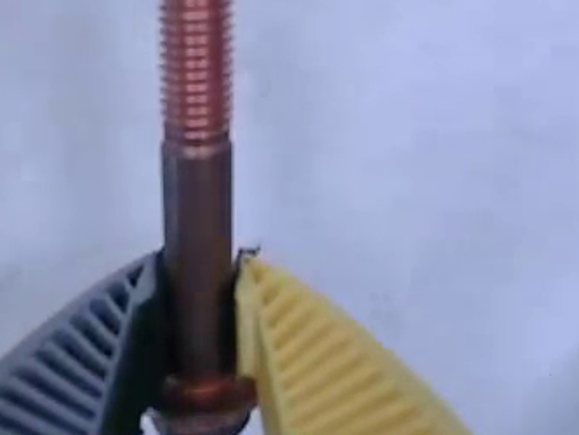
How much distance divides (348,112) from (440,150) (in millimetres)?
24

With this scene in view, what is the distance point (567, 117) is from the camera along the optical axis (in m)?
0.181

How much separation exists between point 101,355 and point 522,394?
149mm

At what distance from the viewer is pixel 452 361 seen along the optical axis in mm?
213

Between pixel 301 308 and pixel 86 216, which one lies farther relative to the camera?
pixel 86 216

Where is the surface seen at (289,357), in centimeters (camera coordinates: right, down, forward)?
(0.0, 1.9, 10.9)

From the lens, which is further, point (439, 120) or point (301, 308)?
point (439, 120)

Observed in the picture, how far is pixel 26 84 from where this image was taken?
16.1 centimetres

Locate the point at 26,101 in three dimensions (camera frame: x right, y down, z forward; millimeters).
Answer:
(-56, -24, 163)

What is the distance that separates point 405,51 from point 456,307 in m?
0.070

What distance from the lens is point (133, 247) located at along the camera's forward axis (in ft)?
0.599

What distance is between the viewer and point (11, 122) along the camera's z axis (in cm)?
16.4

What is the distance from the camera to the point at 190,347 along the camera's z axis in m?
0.125

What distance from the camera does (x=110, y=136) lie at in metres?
0.168

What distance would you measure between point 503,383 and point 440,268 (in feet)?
0.143

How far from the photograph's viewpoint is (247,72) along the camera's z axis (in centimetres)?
16.6

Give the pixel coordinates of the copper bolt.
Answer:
[197,84]
